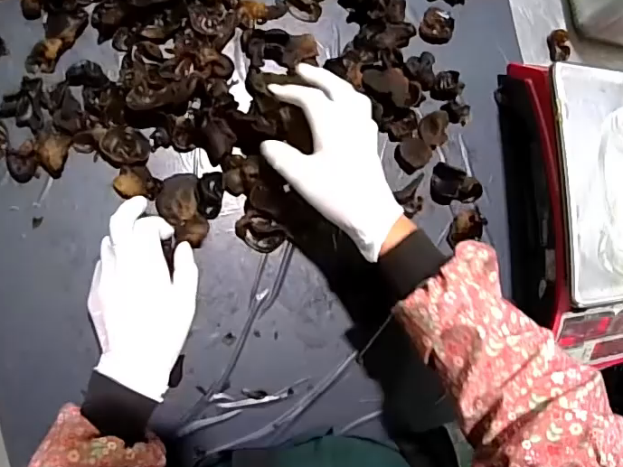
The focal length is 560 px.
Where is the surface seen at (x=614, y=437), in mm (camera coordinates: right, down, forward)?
(204, 136, 311)

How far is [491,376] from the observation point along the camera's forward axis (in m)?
0.372

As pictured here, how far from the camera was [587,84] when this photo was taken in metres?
0.465

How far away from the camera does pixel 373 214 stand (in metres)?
0.416

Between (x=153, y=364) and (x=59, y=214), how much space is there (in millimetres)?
163

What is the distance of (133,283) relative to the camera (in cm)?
40.6

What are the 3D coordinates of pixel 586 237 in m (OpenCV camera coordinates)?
(0.249, 0.005, 0.457)

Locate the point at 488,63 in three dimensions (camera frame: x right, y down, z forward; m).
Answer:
(0.194, -0.183, 0.560)

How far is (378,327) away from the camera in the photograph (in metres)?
0.519

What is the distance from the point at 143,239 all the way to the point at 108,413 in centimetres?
13.9

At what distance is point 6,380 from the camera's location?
431mm

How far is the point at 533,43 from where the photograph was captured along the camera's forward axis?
57.2 centimetres

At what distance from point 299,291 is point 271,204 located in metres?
0.084

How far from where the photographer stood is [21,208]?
44.2 cm

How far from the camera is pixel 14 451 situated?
43.2 centimetres

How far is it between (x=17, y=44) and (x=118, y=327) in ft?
0.929
